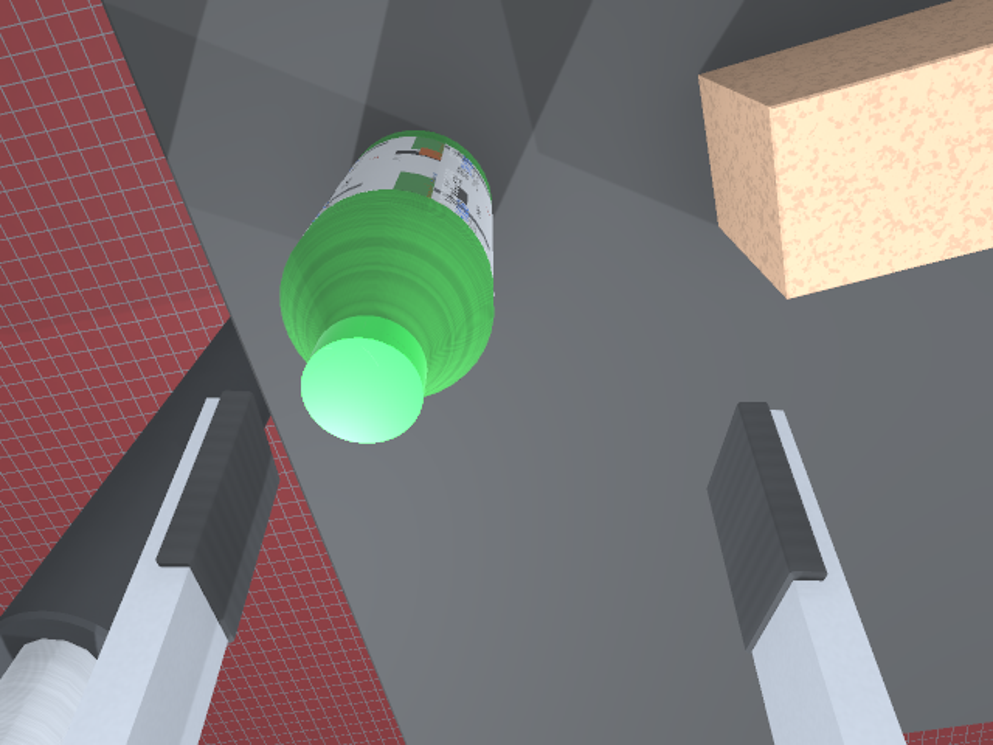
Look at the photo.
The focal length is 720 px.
### Where is the box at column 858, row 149 left-right relative to the gripper fingers, and how far? Reply in plain English.
The lateral move that lines the hand up with the box is 11.4 centimetres to the right.

### Where is the bottle left-right relative to the gripper fingers, and how far? Reply in plain English.
The lateral move that lines the hand up with the bottle is 2.9 centimetres to the left.

### Where is the surface at column 889, row 183 left-right relative to the gripper fingers, and how far? Reply in plain English.
The lateral move that lines the hand up with the surface at column 889, row 183 is 12.7 centimetres to the right.

### Where is the surface at column 531, row 227 left-right relative to the gripper fingers, and how far? Reply in plain English.
The lateral move that lines the hand up with the surface at column 531, row 227 is 1.4 centimetres to the right.

